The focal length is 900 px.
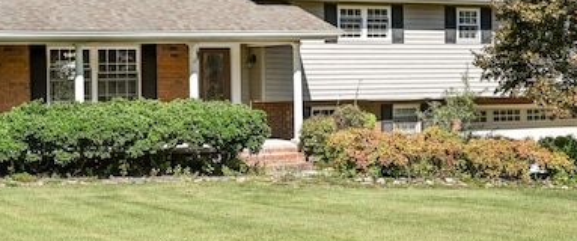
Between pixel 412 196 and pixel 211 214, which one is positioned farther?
pixel 412 196

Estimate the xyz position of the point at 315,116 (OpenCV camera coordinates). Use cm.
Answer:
(57, -8, 1913)

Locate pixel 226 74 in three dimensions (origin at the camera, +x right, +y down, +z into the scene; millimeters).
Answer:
(-1422, -1057, 20651)

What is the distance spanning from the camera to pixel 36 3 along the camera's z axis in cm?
1789

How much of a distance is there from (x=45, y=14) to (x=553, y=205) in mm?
10061

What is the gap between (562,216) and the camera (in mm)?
11668

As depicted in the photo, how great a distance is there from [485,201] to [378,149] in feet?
9.85

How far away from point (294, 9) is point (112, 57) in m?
4.21

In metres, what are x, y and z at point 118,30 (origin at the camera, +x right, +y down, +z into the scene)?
(-3.23, -1.70, 16.92)

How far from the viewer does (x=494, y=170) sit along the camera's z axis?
1587cm

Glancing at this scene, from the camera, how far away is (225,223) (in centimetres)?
1059

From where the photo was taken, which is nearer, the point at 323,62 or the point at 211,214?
the point at 211,214

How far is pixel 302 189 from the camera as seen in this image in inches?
566

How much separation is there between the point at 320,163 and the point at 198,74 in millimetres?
3304

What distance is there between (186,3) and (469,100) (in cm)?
710

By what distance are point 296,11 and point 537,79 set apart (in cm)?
575

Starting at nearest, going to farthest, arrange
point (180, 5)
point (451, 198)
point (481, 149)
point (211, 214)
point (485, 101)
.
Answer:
1. point (211, 214)
2. point (451, 198)
3. point (481, 149)
4. point (180, 5)
5. point (485, 101)

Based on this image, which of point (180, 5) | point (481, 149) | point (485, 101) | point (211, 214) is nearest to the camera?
point (211, 214)

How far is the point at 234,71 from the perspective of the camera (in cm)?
1982

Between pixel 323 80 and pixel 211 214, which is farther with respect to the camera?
pixel 323 80

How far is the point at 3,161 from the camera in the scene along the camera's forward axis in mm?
15328

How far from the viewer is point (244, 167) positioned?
1654cm

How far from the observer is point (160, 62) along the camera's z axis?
1974 centimetres
